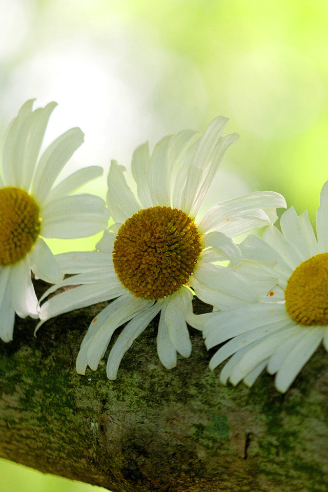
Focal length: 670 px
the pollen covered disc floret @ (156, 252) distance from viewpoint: 126 mm
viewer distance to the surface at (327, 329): 110 mm
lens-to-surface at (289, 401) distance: 108 mm
